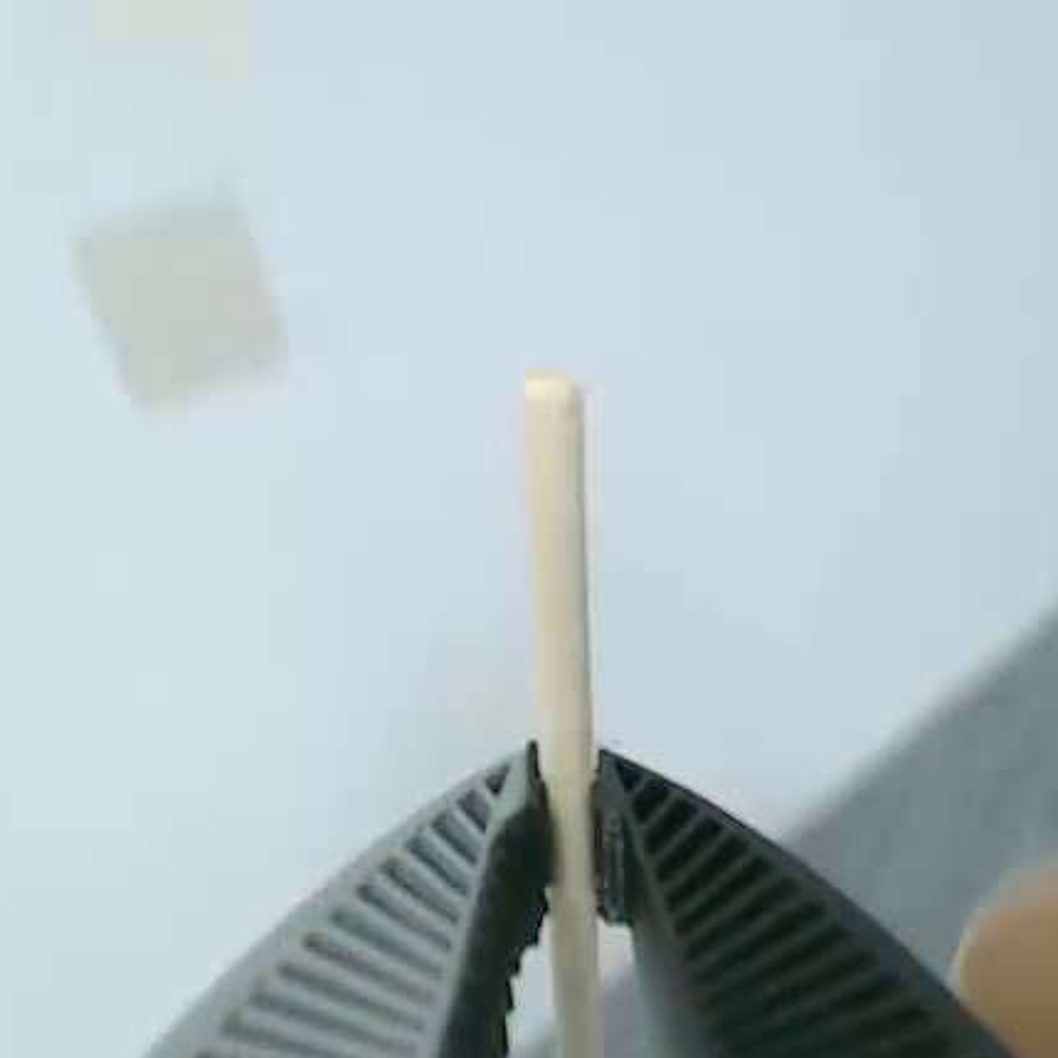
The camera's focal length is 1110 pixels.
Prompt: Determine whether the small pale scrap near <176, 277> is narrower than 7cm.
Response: Yep

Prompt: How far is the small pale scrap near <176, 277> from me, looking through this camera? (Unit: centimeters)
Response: Roughly 37.1cm.

